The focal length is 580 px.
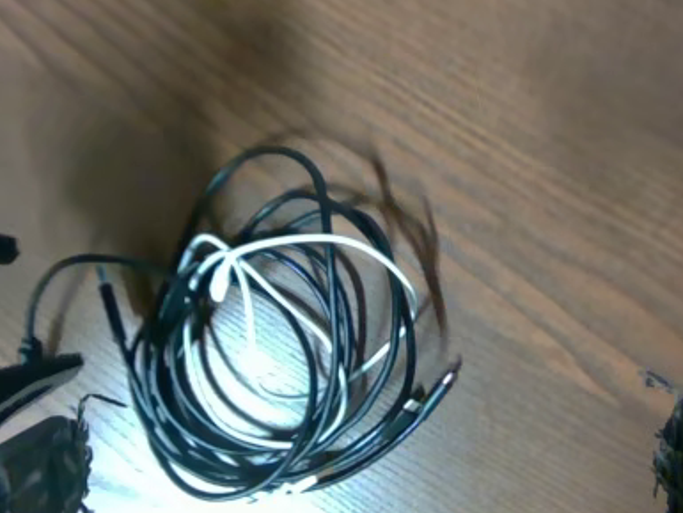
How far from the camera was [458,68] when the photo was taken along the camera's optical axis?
30.3 centimetres

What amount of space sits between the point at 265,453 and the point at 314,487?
3.4 centimetres

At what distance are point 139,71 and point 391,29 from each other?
0.481ft

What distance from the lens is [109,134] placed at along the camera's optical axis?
33.9 centimetres

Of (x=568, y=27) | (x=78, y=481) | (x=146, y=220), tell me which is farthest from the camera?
(x=146, y=220)

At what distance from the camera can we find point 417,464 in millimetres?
312

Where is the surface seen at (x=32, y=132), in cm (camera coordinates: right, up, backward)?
(-18.5, 7.4, -34.8)

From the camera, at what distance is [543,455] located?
0.985ft

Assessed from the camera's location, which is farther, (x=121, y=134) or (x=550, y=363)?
(x=121, y=134)

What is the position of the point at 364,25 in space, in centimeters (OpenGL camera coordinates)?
(1.3, 12.5, -31.1)

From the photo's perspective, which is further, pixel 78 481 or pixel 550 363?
pixel 550 363

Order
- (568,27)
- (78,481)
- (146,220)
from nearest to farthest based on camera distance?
(78,481) < (568,27) < (146,220)

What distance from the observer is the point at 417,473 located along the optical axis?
0.31 m

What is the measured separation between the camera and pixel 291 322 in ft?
1.02

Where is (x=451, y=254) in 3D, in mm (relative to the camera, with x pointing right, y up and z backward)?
(59, 1, -306)

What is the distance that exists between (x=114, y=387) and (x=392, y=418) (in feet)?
0.56

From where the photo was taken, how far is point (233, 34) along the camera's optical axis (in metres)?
0.32

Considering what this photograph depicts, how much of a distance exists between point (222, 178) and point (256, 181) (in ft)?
0.06

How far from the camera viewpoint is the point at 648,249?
289 millimetres

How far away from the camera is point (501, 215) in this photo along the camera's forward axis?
0.988ft

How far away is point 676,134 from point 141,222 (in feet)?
0.96

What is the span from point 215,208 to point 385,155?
10.0cm
